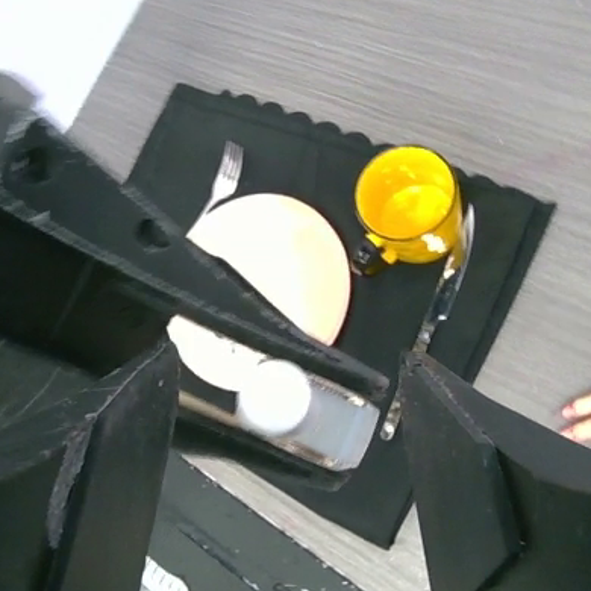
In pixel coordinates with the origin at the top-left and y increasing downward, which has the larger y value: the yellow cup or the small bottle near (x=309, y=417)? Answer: The small bottle.
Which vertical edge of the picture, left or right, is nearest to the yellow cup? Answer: Right.
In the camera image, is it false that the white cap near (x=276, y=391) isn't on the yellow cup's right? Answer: No.
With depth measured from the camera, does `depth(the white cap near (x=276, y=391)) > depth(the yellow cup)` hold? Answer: No.
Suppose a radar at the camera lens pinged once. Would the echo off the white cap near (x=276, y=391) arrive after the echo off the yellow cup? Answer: No.
